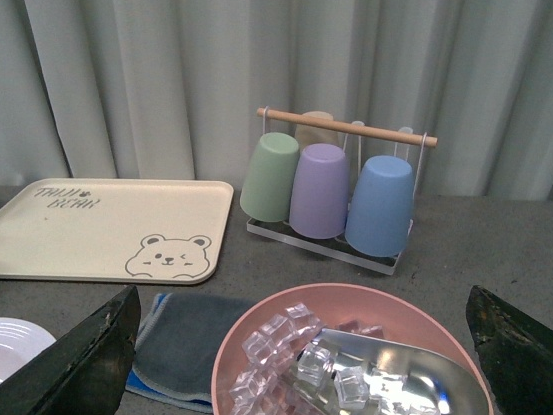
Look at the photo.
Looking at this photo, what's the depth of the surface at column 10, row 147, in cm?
Roughly 69.7 cm from the viewpoint.
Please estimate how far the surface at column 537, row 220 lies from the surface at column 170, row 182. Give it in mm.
Somewhere around 634 mm.
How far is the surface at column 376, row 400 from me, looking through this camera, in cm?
About 30.0 cm from the camera.
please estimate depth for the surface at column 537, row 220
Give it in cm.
I'd say 66.7 cm.
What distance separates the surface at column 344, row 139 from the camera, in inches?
Approximately 22.7 in.
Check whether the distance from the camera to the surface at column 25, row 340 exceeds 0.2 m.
Yes.
